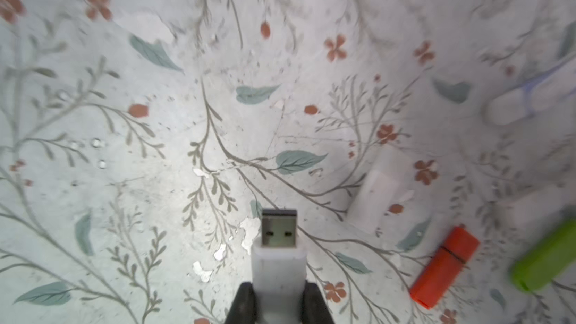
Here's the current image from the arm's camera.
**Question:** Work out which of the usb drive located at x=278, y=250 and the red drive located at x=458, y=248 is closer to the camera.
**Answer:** usb drive

